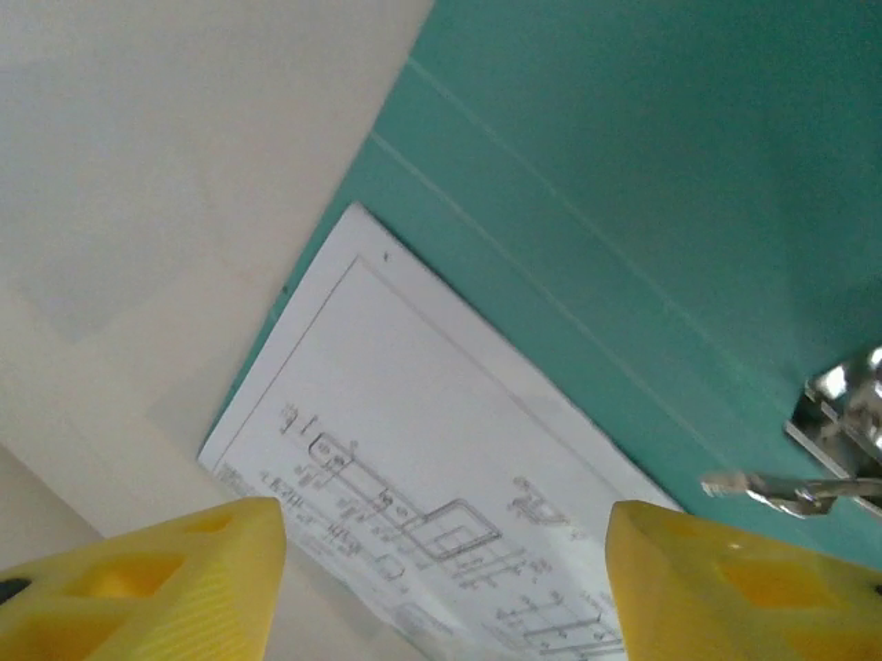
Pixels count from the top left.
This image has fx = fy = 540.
Input: Locate the sheet and estimate the distance from the camera (inches). Answer 'None' if you can't see it.
Output: (414, 468), 8.0 inches
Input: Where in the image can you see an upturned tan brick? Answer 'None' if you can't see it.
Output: None
